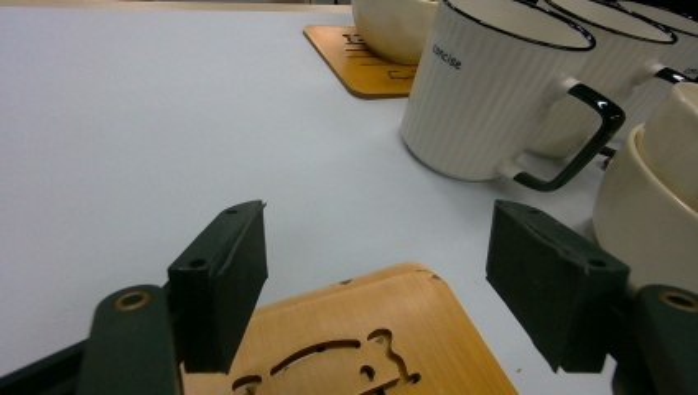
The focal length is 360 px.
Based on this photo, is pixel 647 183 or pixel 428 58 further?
pixel 428 58

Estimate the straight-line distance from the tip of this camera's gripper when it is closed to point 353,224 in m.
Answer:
0.084

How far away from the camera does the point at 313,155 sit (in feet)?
0.762

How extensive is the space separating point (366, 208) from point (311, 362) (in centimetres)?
9.6

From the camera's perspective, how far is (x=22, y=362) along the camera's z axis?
124 millimetres

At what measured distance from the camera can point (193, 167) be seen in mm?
205

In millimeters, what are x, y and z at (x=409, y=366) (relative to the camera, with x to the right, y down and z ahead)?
(23, 65, 137)

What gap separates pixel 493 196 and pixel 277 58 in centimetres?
21.7

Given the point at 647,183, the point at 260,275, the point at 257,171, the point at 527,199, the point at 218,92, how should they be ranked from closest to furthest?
the point at 260,275
the point at 647,183
the point at 257,171
the point at 527,199
the point at 218,92

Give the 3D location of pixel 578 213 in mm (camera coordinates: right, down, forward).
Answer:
(157, 10, 243)

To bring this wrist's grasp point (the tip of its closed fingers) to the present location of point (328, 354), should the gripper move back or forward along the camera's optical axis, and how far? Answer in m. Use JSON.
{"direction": "forward", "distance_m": 0.023}

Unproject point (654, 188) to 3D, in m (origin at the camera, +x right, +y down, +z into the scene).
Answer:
(0.141, -0.004, 0.163)

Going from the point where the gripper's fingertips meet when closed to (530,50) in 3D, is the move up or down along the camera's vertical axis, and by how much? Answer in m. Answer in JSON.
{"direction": "up", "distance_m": 0.080}

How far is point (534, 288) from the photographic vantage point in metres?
0.081

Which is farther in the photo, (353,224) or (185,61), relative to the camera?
(185,61)

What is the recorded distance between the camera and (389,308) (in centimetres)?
15.4

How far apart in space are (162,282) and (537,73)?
0.206 m

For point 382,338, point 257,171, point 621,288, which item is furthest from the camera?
point 257,171

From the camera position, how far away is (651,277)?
0.173 m

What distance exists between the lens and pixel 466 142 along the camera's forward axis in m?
0.217

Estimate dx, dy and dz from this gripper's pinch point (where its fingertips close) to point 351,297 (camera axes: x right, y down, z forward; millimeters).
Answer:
(-8, 36, 42)

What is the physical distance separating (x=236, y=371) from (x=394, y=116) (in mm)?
218

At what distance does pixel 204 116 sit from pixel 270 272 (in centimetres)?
13.1

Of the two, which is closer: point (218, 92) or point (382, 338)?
point (382, 338)

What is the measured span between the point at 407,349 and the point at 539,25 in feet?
0.701

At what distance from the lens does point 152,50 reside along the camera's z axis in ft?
0.944

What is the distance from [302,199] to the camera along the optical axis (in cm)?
20.3
